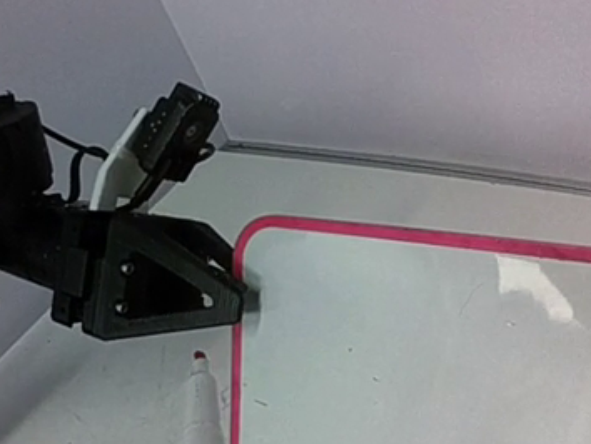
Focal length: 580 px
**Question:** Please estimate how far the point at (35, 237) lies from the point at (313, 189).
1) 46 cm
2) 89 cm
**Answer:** 1

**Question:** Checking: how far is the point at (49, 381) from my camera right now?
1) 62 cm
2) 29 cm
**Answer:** 1

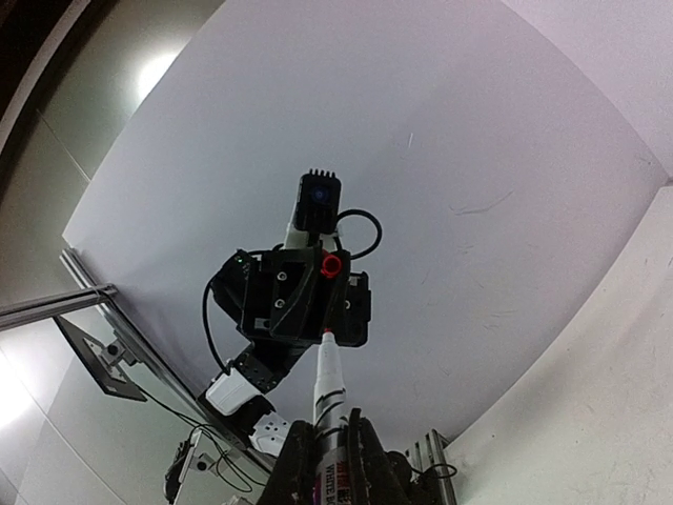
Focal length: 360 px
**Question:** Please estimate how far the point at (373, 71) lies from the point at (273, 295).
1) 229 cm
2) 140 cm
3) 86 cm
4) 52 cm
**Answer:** 4

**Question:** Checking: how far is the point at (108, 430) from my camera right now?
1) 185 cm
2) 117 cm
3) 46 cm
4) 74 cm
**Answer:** 2

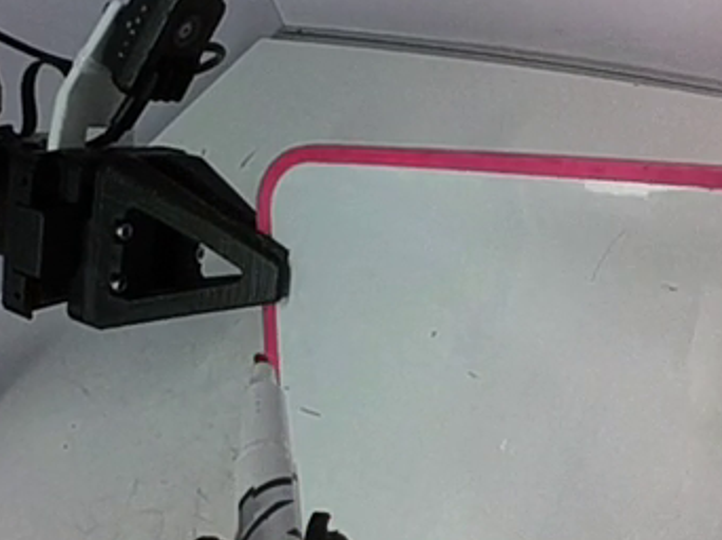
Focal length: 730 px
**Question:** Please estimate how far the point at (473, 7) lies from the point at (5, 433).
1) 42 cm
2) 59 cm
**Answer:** 2

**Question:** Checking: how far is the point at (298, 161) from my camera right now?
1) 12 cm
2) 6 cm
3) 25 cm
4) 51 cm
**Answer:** 3

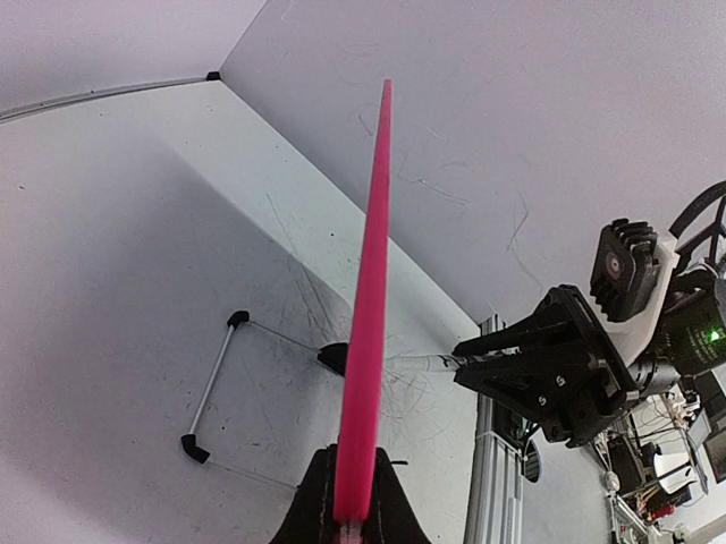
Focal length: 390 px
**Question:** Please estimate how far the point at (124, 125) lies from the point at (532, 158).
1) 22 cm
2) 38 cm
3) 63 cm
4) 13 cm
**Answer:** 3

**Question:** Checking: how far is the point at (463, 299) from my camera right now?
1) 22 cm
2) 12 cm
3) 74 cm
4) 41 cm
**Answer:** 3

